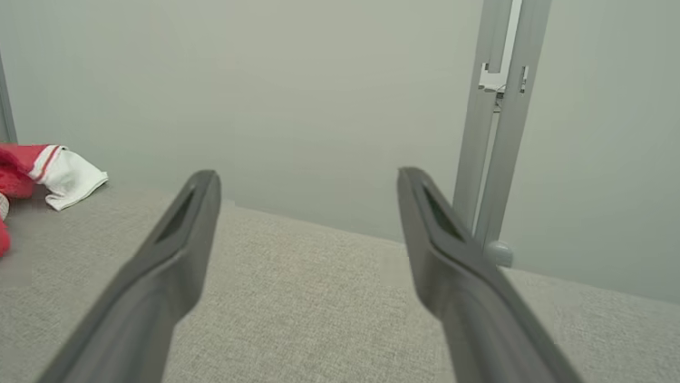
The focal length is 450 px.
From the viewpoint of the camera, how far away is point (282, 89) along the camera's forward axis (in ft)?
2.340

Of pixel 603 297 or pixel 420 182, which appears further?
pixel 603 297

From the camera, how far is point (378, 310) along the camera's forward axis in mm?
335

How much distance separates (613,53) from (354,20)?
329 millimetres

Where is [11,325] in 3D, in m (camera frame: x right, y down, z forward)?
(-0.219, 0.091, 0.284)

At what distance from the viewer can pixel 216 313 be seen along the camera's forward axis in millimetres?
314

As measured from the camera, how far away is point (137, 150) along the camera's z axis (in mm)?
858

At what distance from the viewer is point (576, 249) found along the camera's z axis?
674 mm

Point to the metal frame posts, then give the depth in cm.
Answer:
(495, 45), 60.1 cm

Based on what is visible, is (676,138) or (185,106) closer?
(676,138)

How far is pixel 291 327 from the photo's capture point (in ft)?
1.009

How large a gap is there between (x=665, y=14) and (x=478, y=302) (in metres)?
0.618

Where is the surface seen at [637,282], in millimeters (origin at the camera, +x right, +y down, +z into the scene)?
(404, 122, 661)

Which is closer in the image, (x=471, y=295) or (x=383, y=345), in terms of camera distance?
(x=471, y=295)

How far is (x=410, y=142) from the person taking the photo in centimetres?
68.5

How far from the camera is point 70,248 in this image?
0.372 meters

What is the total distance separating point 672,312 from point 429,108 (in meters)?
0.371

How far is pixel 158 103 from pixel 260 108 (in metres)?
0.217
